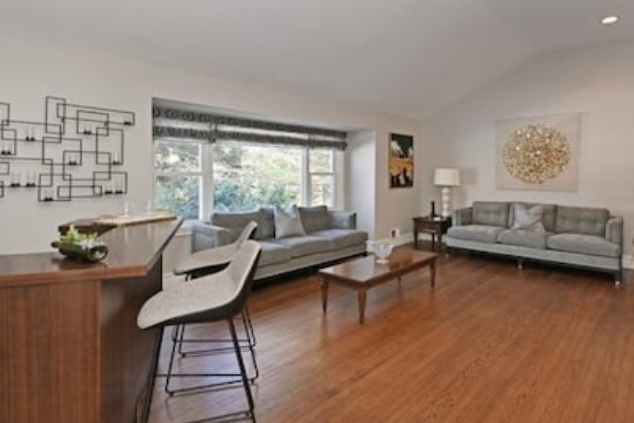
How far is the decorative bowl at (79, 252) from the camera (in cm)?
141.5
